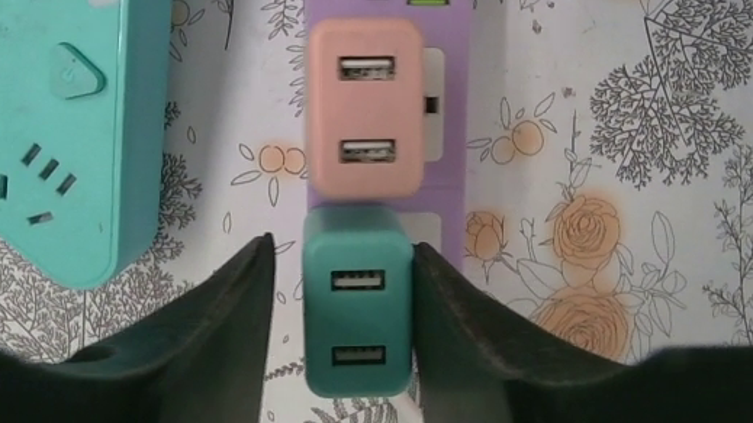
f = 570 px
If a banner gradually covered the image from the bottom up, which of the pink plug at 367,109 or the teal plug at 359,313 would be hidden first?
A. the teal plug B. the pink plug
A. the teal plug
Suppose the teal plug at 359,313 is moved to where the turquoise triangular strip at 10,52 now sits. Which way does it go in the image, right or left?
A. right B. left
B. left
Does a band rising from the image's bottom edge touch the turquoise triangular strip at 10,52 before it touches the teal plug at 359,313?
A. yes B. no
B. no
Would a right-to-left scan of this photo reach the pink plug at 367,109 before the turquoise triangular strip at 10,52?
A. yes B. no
A. yes
